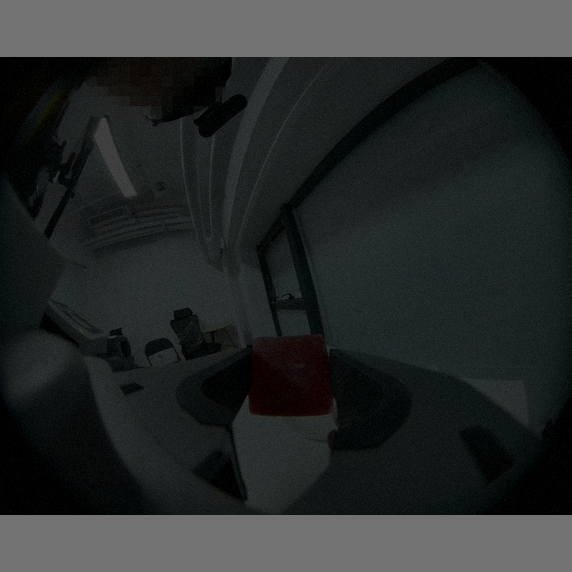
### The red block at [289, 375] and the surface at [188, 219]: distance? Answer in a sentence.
It's about 304.0 cm.

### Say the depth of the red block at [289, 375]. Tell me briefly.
9.1 cm or so.

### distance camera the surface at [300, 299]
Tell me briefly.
Somewhere near 126.5 cm.

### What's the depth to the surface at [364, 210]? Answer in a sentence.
I'd say 61.9 cm.

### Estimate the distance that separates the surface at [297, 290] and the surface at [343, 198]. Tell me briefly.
roughly 96.3 cm

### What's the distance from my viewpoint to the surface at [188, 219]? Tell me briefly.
About 206.4 cm.

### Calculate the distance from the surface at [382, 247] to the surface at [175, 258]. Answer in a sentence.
They're about 325.8 cm apart.

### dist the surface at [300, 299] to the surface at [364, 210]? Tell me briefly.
Estimated: 89.1 cm.

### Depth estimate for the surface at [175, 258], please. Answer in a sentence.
The camera is 225.6 cm from the surface at [175, 258].

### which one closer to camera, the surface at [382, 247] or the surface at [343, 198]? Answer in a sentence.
The surface at [382, 247] is closer.

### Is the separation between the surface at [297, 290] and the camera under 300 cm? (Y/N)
Y

